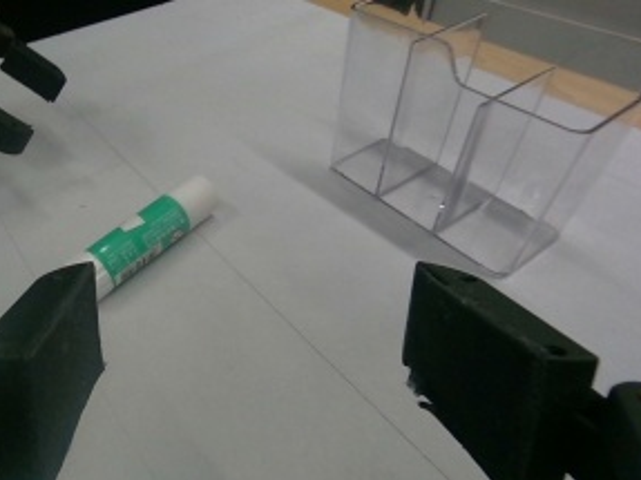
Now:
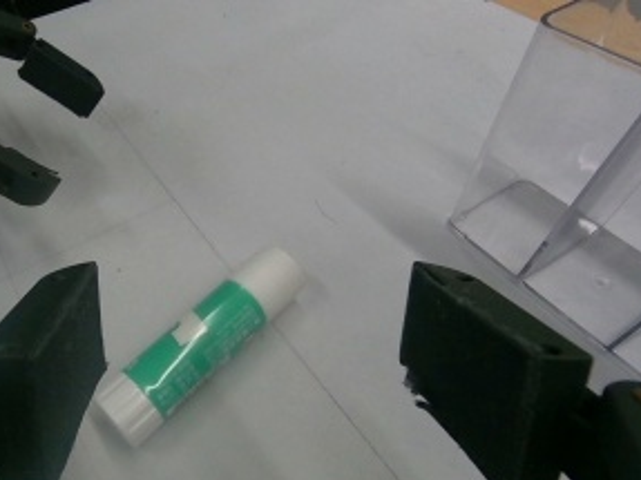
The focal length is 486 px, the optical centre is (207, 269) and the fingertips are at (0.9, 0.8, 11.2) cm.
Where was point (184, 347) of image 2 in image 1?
[127, 232]
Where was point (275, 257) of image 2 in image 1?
[198, 181]
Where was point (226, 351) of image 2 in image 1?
[159, 239]
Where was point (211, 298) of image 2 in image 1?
[150, 206]
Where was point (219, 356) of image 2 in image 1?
[154, 241]
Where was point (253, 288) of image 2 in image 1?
[180, 199]
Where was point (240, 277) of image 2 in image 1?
[171, 193]
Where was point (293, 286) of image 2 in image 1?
[211, 202]
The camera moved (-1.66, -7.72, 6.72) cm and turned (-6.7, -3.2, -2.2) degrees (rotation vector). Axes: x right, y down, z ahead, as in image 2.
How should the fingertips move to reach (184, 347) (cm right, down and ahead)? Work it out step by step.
Same point in image 1: (127, 232)
Lens distortion: small
Without the rotation = (127, 232) rotated by (6.7, 3.2, 2.2) degrees = (156, 172)
Shift in y = 172 - 347 = -175 px
Pixels from centre = 172 - 269 = -97 px
Depth = (focal length * move down - pixels from centre * move ahead) / shift = (486 * (-7.72) - (-97) * 6.72) / (-175) = (-3751.92 - (-651.84)) / (-175) = -3100.08 / (-175) = 17.7 cm
Right of the camera = (x - centre x) * depth / focal length = (184 - 207) * 17.7 / 486 = -0.8 cm
Down from the camera = (y - centre y) * depth / focal length = (347 - 269) * 17.7 / 486 = 2.8 cm
From the fingertips = (right, down, depth) - fingertips = (-0.8, 2.8, 17.7) - (0.9, 0.8, 11.2) = (-1.7, 2.0, 6.5) cm
Between the fingers? no
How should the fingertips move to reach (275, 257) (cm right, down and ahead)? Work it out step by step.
Same point in image 1: (198, 181)
Lens distortion: small
Without the rotation = (198, 181) rotated by (6.7, 3.2, 2.2) degrees = (230, 121)
Shift in y = 121 - 257 = -136 px
Pixels from centre = 121 - 269 = -148 px
Depth = (focal length * move down - pixels from centre * move ahead) / shift = (486 * (-7.72) - (-148) * 6.72) / (-136) = (-3751.92 - (-994.56)) / (-136) = -2757.36 / (-136) = 20.3 cm
Right of the camera = (x - centre x) * depth / focal length = (275 - 207) * 20.3 / 486 = 2.8 cm
Down from the camera = (y - centre y) * depth / focal length = (257 - 269) * 20.3 / 486 = -0.5 cm
From the fingertips = (right, down, depth) - fingertips = (2.8, -0.5, 20.3) - (0.9, 0.8, 11.2) = (1.9, -1.3, 9.1) cm
Between the fingers? no
